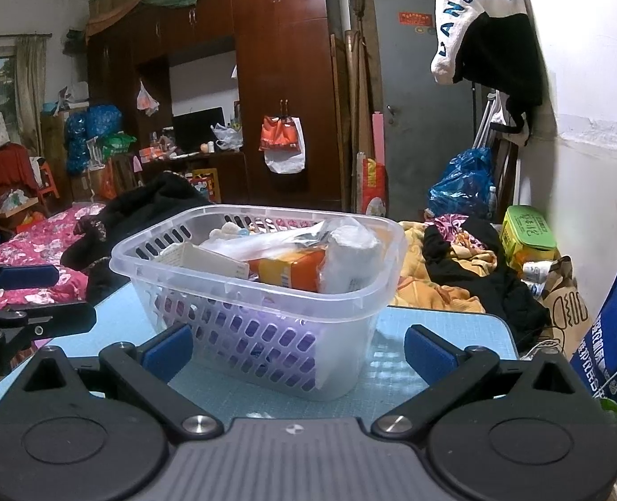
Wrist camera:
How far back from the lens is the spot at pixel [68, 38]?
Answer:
2.579 m
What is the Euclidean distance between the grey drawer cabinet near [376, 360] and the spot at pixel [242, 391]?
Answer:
There isn't a grey drawer cabinet in this view.
